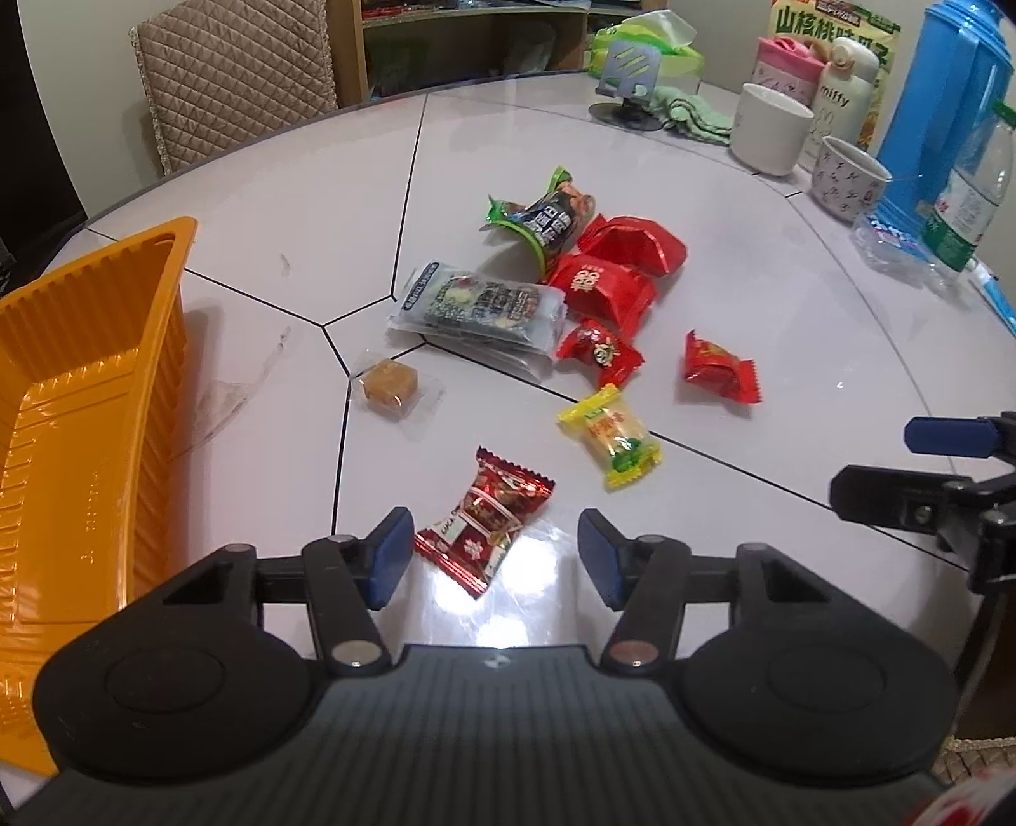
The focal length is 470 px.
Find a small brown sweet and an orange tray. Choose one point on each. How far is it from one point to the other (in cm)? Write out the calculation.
Small brown sweet: pixel (389, 382), depth ≈ 21.6 cm
Orange tray: pixel (93, 339), depth ≈ 22.4 cm
Difference across the image ≈ 21.6 cm
Depth difference = 22.4 − 21.6 = 0.8 cm
Distance = √(difference across the image² + depth difference²) = √(21.6² + 0.8²) = 21.6 cm
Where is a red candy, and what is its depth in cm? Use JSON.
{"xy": [710, 368], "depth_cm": 22.2}
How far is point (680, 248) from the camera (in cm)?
28.0
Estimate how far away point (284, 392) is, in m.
0.229
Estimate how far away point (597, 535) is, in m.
0.123
